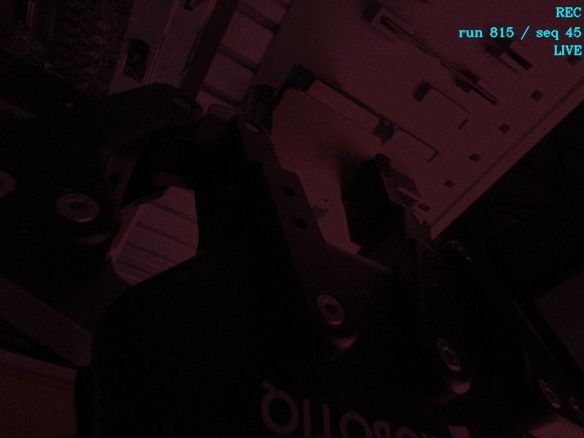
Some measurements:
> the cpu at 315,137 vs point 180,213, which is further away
Point 180,213.
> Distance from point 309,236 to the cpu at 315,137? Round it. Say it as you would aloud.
Seven centimetres.
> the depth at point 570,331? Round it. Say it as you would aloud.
One hundred twenty-one centimetres.
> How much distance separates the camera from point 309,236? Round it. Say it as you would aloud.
Eight centimetres.
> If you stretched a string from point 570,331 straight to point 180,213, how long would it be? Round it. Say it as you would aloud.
One hundred thirty-nine centimetres.
